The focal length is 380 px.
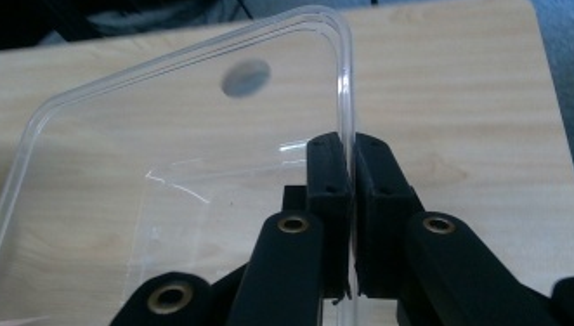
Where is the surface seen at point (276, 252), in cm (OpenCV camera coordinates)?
(-0.2, 1.6, 6.7)

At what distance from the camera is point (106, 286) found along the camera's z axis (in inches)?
11.06

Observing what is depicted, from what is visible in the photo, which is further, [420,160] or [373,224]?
[420,160]

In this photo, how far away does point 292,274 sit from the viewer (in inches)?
2.44

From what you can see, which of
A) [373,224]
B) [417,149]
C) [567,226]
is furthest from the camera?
[417,149]

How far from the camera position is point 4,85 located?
49.2cm

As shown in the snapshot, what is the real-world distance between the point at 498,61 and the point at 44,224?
0.399 meters

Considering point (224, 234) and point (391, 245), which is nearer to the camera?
point (391, 245)

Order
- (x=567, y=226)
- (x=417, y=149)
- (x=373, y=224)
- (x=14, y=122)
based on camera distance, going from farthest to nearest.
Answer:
(x=14, y=122), (x=417, y=149), (x=567, y=226), (x=373, y=224)

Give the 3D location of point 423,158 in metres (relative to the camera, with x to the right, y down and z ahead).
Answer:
(0.095, -0.003, 0.255)

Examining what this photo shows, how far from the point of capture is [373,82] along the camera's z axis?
12.07 inches

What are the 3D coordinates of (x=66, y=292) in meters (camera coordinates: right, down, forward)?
(-0.163, 0.096, 0.290)

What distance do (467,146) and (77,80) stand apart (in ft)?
1.391

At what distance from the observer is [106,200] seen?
0.327m

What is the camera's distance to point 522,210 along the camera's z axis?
0.216 meters

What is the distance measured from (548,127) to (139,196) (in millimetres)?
309

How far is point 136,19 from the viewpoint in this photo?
1686mm

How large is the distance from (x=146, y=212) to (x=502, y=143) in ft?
0.878

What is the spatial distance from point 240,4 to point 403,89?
57.05 inches

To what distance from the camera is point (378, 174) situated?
0.086m

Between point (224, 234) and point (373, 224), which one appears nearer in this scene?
point (373, 224)

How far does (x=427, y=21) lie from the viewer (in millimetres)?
325

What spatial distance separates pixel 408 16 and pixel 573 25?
1028 millimetres
